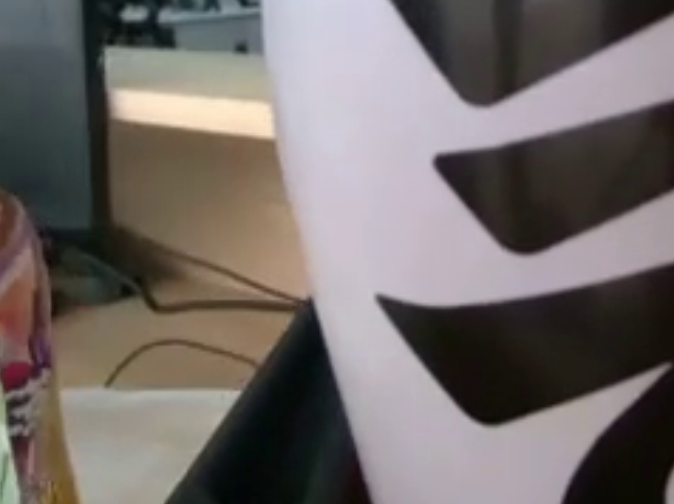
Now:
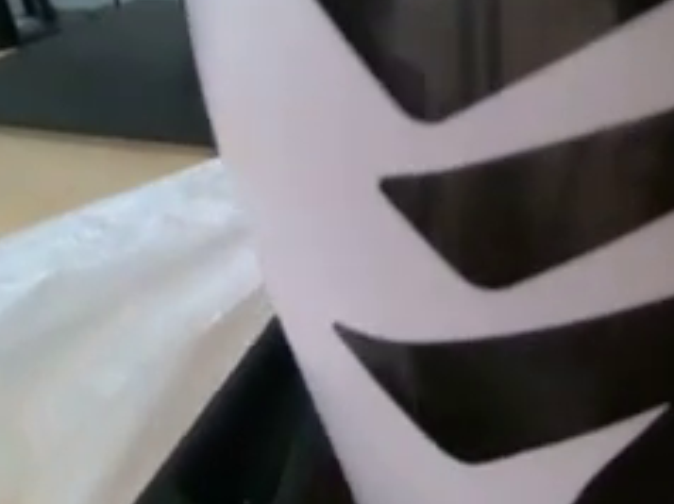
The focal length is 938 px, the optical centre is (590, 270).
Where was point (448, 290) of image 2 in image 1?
moved
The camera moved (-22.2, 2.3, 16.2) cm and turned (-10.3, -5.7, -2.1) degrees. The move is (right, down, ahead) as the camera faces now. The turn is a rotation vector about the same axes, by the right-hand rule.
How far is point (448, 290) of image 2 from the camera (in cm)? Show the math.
Match in image 1: it moved, so can't triangulate
Depth by eye: about 6.1 cm
